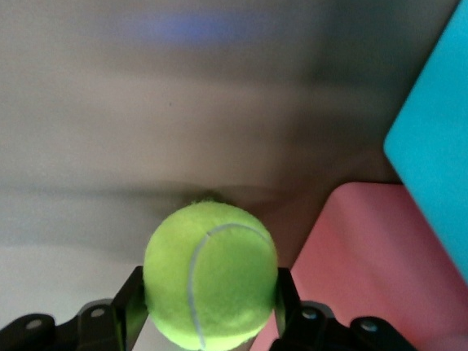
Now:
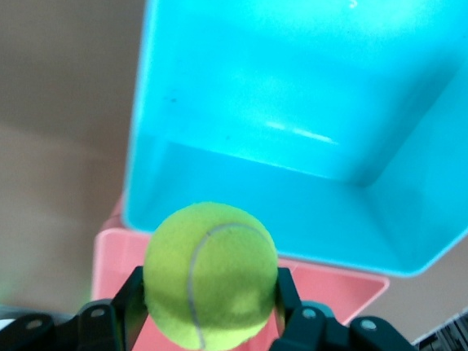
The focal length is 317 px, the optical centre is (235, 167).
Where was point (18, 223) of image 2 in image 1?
hidden
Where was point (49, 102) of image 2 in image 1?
[195, 122]
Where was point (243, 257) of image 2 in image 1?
moved
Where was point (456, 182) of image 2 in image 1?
out of view
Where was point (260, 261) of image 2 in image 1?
moved
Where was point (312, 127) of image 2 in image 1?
out of view
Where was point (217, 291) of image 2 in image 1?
moved
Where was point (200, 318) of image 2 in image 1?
moved
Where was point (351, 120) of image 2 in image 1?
out of view
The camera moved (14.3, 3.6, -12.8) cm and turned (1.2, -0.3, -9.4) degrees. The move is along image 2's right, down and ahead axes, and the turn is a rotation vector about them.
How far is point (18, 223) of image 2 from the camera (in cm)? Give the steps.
Same point in image 1: hidden, so can't triangulate
Estimated depth: about 35.4 cm
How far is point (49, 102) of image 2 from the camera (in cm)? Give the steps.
Same point in image 1: (195, 122)
Lens distortion: small
Without the rotation = (195, 122) rotated by (-1.2, 0.3, 9.4) degrees = (204, 123)
Shift in x = 204 - 49 = 155 px
Pixels from centre = 204 - 235 = -31 px
Depth = (focal length * move right - pixels from centre * move ahead) / shift = (317 * 14.3 - (-31) * (-12.8)) / 155 = (4533.1 - 396.8) / 155 = 4136.3 / 155 = 26.7 cm
